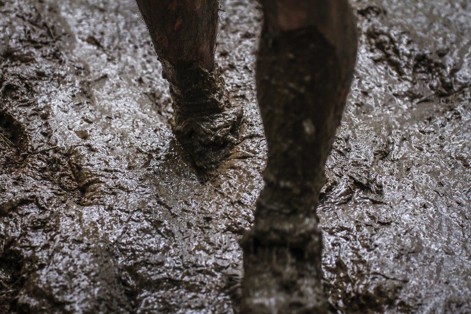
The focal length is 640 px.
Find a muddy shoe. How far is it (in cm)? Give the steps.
Pixel: (202, 112)
Edge pixels: (184, 63), (220, 162)
Apparent size = √((220 - 184)² + (162 - 63)²) = 105 px
Real size ≈ 16.0 cm
Distance = focal length · real size / apparent size = 640 · 16.0 / 105 = 97.5 cm
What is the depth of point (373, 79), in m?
1.125
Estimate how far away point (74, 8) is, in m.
1.232
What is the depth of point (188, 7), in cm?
89.7
